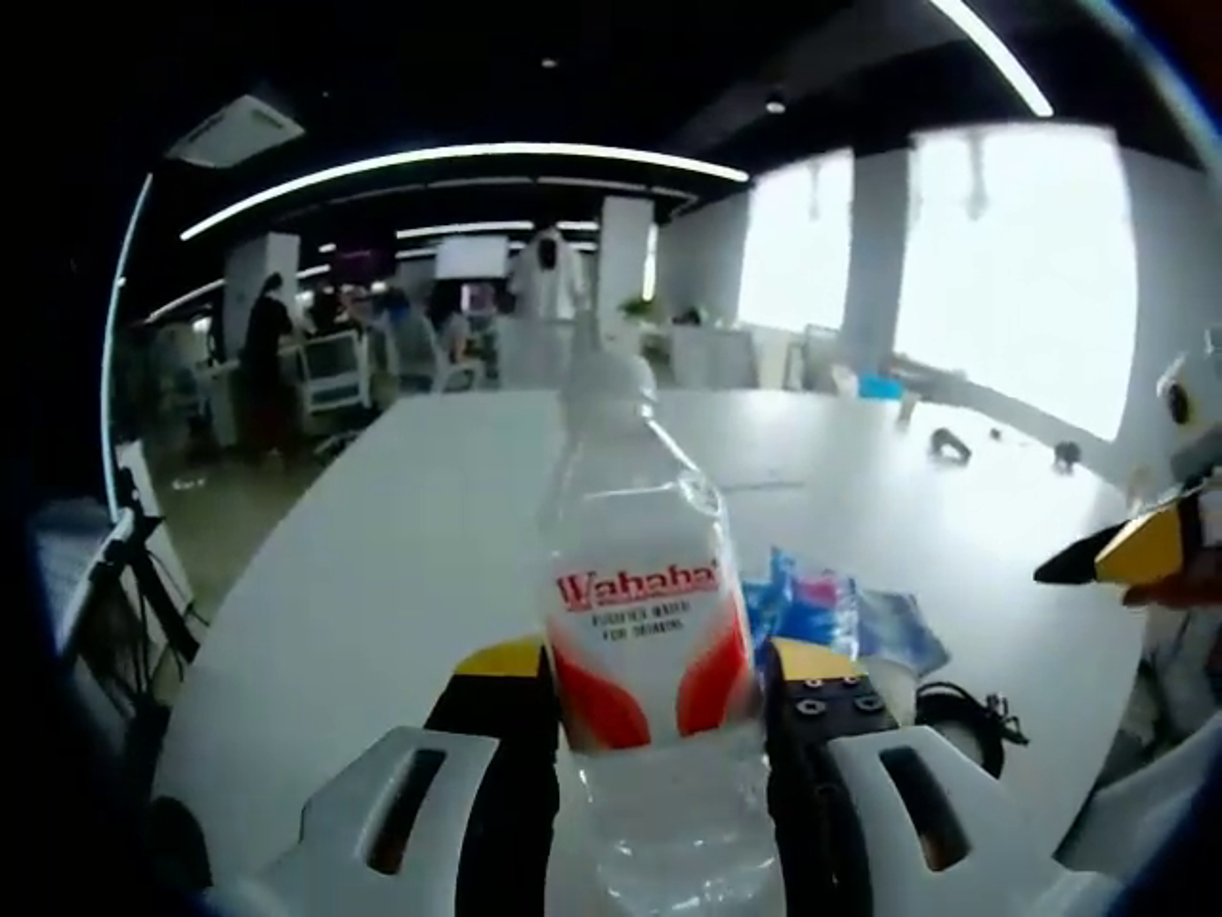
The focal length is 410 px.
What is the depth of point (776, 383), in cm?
370.2
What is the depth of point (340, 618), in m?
0.26
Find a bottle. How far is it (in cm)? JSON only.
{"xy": [646, 621], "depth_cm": 8.5}
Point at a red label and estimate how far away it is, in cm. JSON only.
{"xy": [587, 591], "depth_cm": 8.7}
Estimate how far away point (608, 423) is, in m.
0.12
